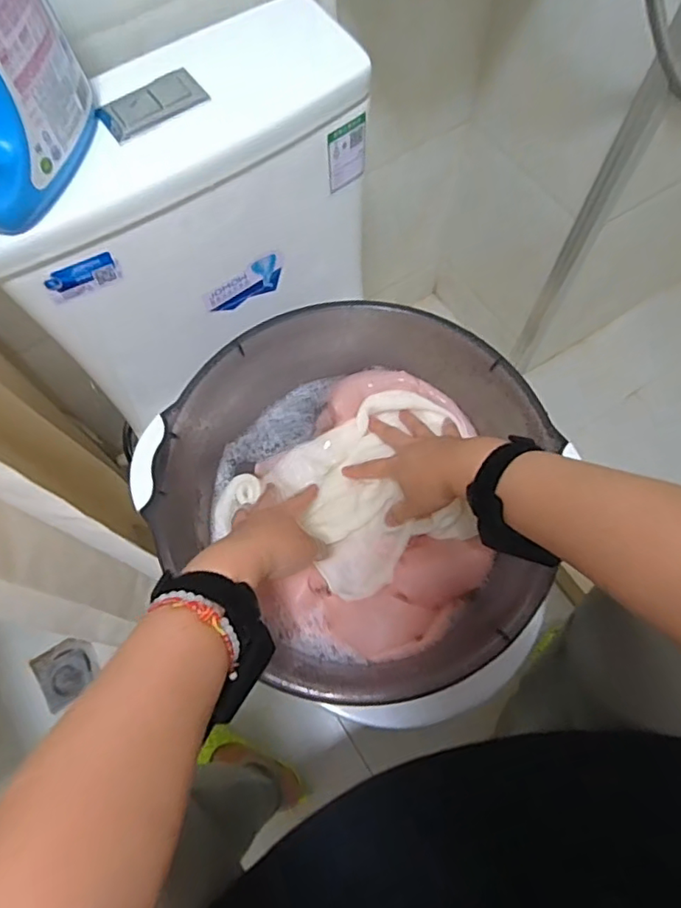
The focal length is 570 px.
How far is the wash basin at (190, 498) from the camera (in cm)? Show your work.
Endpoints: (138, 445), (565, 445)
Physical size ~ 41.9 cm
Size in the image = 565 - 138 = 427 px
Depth = focal length * physical size / size in the image = 570 * 41.9 / 427 = 55.9 cm
